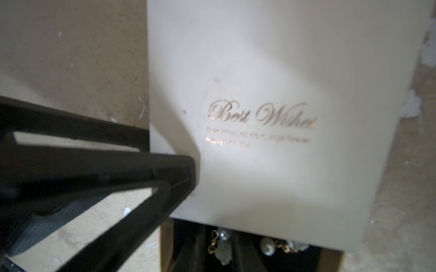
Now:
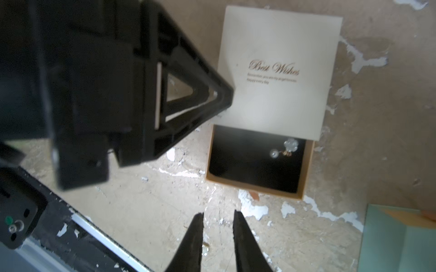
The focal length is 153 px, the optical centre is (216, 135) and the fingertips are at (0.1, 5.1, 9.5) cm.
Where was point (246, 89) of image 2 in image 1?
[209, 157]
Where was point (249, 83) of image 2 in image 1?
[213, 147]
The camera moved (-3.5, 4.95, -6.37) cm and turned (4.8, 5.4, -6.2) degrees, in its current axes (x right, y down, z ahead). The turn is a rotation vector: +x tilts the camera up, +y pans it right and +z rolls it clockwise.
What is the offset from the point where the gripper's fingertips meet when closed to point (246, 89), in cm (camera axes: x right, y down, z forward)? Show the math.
In image 1: (209, 157)
Lens distortion: small
Without the rotation = (209, 157) rotated by (-4.8, -5.4, 6.2) degrees = (191, 169)
Disparity in y = 169 - 89 = 80 px
Pixels from centre = 169 - 135 = 34 px
Depth = (focal length · move down - pixels from centre · move ahead) / disparity = (153 · 4.95 - 34 · (-6.37)) / 80 = (757.35 - (-216.58)) / 80 = 973.93 / 80 = 12.2 cm
Right of the camera ≈ 2.4 cm
Down from the camera ≈ -3.4 cm
From the fingertips = (right, down, depth) - fingertips = (2.4, -3.4, 12.2) - (0.1, 5.1, 9.5) = (2.3, -8.5, 2.7) cm
Is that point where the fingertips would close? no
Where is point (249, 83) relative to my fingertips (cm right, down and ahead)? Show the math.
In image 1: (213, 147)
Lens distortion: small
Without the rotation = (213, 147) rotated by (-4.8, -5.4, 6.2) degrees = (196, 159)
Disparity in y = 159 - 83 = 76 px
Pixels from centre = 159 - 135 = 24 px
Depth = (focal length · move down - pixels from centre · move ahead) / disparity = (153 · 4.95 - 24 · (-6.37)) / 76 = (757.35 - (-152.88)) / 76 = 910.23 / 76 = 12.0 cm
Right of the camera ≈ 2.6 cm
Down from the camera ≈ -3.8 cm
From the fingertips = (right, down, depth) - fingertips = (2.6, -3.8, 12.0) - (0.1, 5.1, 9.5) = (2.5, -8.9, 2.5) cm
Is that point where the fingertips would close? no
